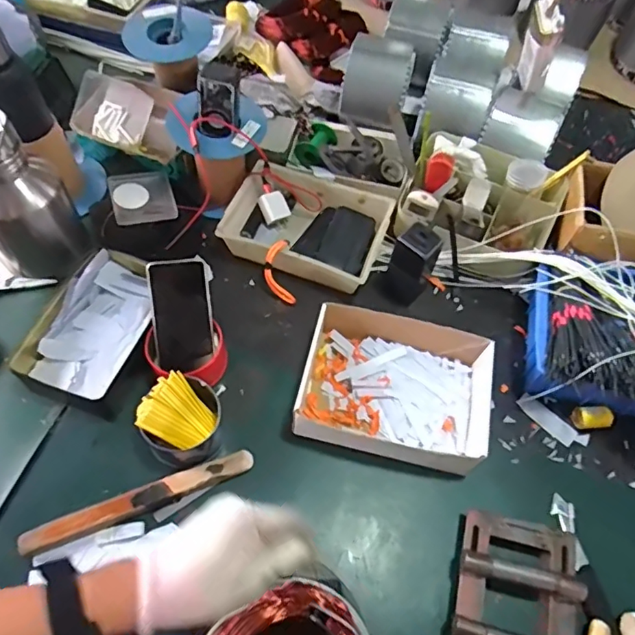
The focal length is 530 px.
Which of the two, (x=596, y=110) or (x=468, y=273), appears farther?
(x=596, y=110)

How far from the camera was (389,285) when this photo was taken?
2.750 ft

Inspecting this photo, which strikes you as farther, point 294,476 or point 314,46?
point 314,46

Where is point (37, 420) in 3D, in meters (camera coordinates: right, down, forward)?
(-0.378, 0.138, 0.709)

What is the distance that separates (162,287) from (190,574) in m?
0.897

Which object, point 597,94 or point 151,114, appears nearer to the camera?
point 151,114

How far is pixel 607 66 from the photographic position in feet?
3.867

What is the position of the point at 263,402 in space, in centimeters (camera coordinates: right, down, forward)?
(-7.5, 11.9, 73.7)

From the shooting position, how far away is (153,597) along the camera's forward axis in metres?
0.369

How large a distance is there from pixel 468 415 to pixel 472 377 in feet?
0.199

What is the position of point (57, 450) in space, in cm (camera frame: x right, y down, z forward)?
(-34.3, 17.5, 69.3)

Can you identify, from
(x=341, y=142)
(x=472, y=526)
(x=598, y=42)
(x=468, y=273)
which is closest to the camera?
(x=472, y=526)

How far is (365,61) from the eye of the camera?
92.0 cm

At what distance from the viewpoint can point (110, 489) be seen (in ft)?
2.289

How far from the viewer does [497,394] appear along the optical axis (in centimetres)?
76.5

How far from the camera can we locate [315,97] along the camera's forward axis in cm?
102.3

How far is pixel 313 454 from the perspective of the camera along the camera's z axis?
0.712 m

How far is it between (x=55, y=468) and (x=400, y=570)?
0.460 metres

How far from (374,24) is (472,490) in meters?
1.110

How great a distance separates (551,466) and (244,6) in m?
1.124

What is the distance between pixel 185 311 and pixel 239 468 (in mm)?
644

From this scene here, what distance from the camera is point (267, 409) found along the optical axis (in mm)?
730

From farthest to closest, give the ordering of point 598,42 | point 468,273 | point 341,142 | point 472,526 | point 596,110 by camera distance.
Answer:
point 598,42 > point 596,110 > point 341,142 > point 468,273 > point 472,526
